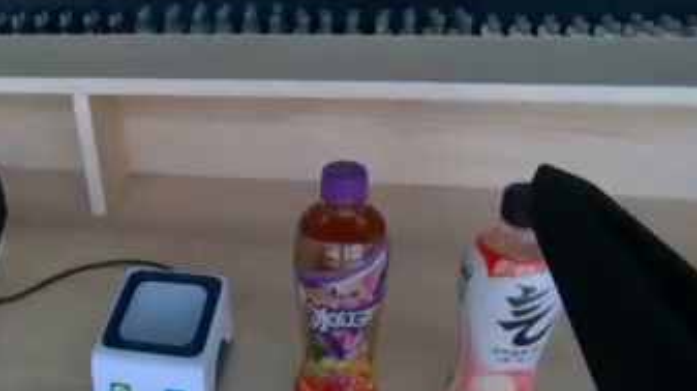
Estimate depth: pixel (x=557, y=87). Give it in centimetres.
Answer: Roughly 61.6cm from the viewpoint.
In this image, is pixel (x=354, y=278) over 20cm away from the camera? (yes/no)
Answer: Yes.
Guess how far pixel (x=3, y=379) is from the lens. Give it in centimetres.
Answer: 49.6cm or so.
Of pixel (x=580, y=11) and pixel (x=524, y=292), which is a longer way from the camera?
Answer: The more distant is pixel (x=580, y=11).
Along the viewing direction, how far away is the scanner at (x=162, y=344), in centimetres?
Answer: It's about 45.6cm away.
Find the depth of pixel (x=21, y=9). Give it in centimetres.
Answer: Roughly 219.5cm from the viewpoint.
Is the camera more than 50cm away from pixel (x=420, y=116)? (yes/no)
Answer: Yes.
